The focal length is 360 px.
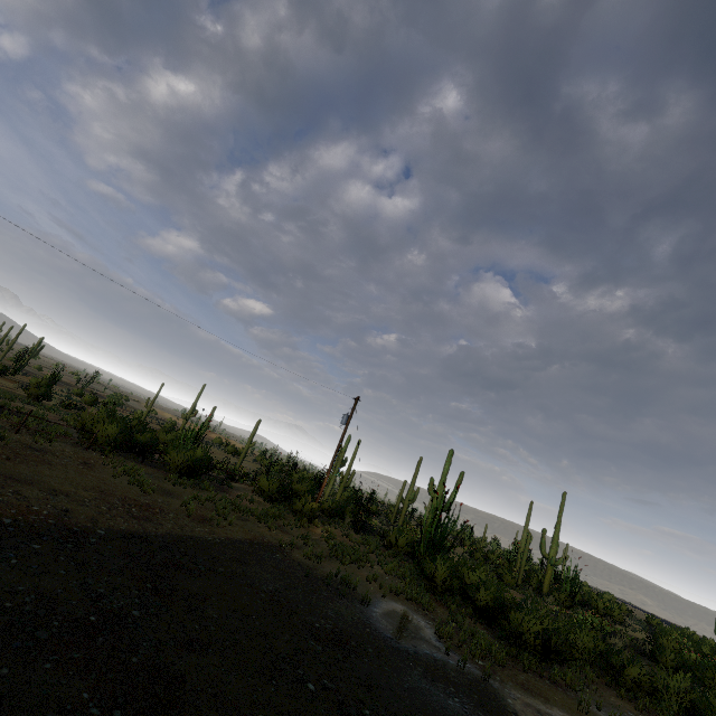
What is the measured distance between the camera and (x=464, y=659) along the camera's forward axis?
9367 millimetres

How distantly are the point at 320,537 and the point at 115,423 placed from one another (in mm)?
11202

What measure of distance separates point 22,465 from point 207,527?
5.69 meters

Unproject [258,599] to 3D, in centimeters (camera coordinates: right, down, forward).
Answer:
(-225, 549, 815)

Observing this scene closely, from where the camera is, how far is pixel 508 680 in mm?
9992

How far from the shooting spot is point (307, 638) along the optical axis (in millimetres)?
7340

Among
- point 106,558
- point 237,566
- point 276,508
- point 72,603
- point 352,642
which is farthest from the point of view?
point 276,508

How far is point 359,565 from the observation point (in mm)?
16188

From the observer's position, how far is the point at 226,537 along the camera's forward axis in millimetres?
12086

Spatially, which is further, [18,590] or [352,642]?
[352,642]

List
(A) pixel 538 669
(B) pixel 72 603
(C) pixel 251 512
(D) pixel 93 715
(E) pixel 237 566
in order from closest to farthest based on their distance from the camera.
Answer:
(D) pixel 93 715, (B) pixel 72 603, (E) pixel 237 566, (A) pixel 538 669, (C) pixel 251 512

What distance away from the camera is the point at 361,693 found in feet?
20.5

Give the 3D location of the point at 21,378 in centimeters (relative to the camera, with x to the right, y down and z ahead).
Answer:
(-5364, 330, 5712)

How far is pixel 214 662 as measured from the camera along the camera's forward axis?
5324 millimetres

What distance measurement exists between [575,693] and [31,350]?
92040mm

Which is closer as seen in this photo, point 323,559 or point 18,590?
point 18,590

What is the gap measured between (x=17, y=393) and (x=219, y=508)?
31577 millimetres

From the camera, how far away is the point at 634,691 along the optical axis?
534 inches

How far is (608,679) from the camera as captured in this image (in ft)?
45.2

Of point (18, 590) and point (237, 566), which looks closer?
point (18, 590)

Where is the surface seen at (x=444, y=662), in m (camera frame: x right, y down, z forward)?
(2.23, 7.86, 9.23)

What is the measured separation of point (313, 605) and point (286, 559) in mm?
3532

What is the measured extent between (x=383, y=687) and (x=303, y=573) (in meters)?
5.55
